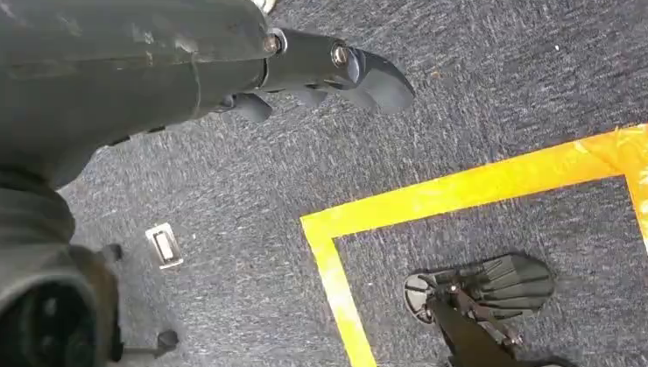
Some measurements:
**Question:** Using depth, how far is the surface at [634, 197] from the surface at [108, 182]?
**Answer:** 1163 mm.

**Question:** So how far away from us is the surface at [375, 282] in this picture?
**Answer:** 735 mm.

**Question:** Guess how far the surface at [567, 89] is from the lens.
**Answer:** 542 mm.

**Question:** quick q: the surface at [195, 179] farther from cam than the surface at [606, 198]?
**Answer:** Yes.

